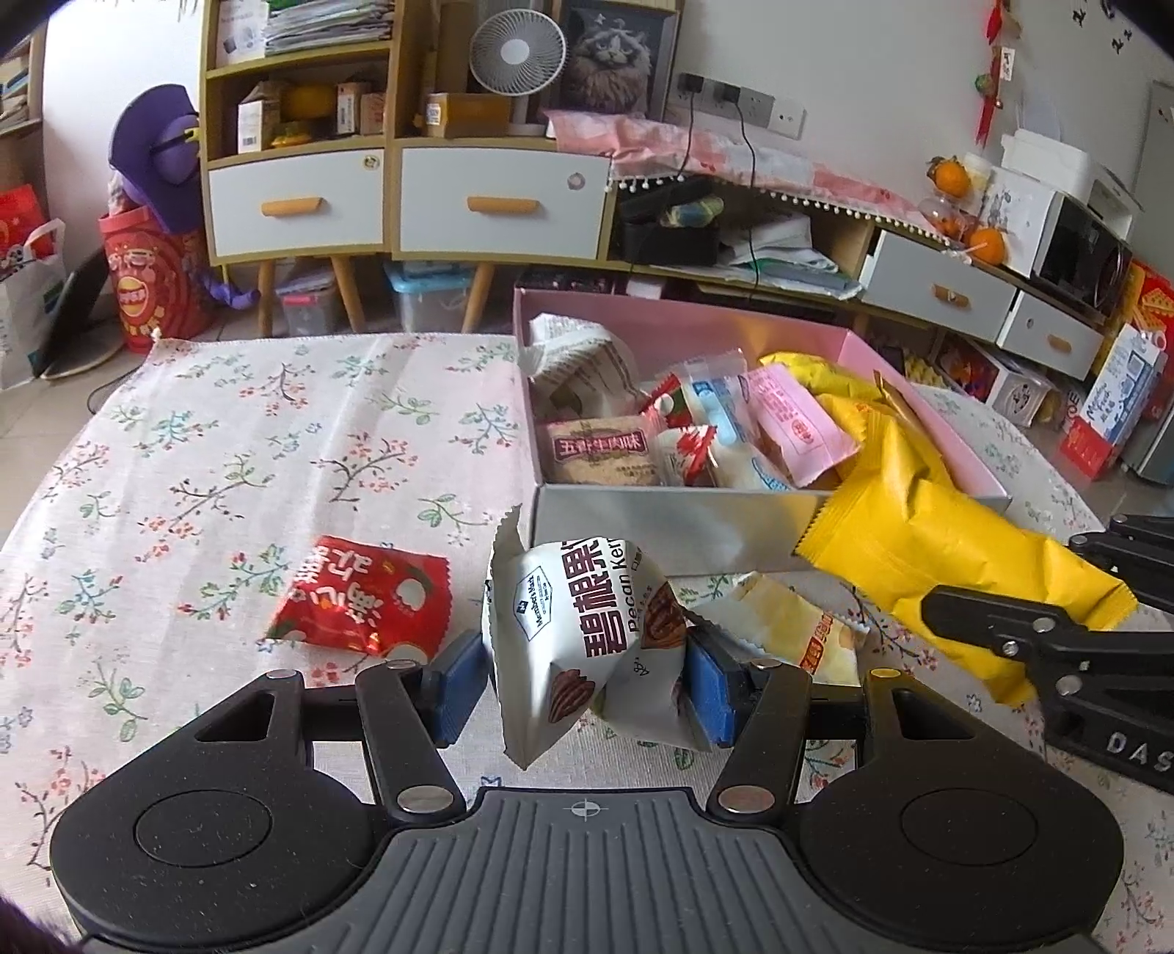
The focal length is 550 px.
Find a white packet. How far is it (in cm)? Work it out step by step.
Location: (580, 617)
Endpoints: (488, 650), (682, 615)
Size in pixels = √((682 − 488)² + (650 − 615)²) = 197 px
Real size ≈ 4.5 cm
Depth = focal length × real size ÷ size in pixels = 550 × 4.5 ÷ 197 = 12.6 cm
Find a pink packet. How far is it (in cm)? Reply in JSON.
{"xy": [784, 409], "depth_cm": 27.4}
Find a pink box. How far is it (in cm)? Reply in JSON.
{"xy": [695, 531], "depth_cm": 20.3}
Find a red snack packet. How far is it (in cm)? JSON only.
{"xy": [360, 597], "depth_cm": 16.4}
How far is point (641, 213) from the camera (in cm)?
86.4
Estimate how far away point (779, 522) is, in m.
0.206
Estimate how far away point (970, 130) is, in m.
0.917
